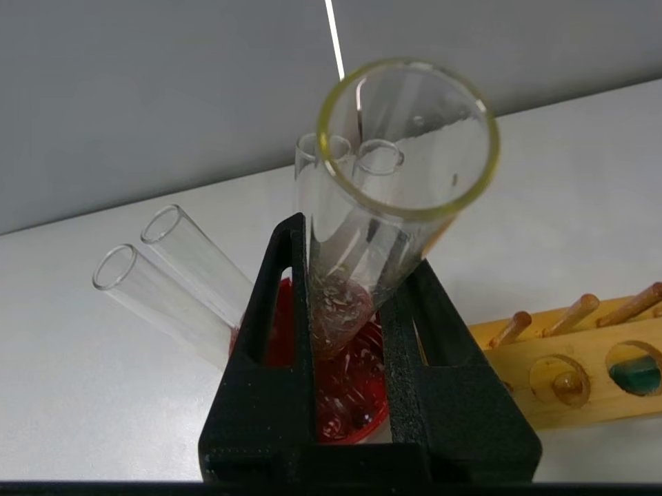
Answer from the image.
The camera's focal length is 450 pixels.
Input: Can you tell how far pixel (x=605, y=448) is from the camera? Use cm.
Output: 24.8 centimetres.
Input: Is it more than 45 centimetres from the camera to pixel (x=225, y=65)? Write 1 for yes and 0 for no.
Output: 0
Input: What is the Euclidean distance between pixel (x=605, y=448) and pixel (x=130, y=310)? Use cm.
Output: 31.7 centimetres.
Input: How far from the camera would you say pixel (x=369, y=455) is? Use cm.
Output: 6.5 centimetres.
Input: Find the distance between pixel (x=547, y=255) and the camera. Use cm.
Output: 29.6 centimetres.
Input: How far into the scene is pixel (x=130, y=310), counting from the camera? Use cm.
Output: 33.0 centimetres.
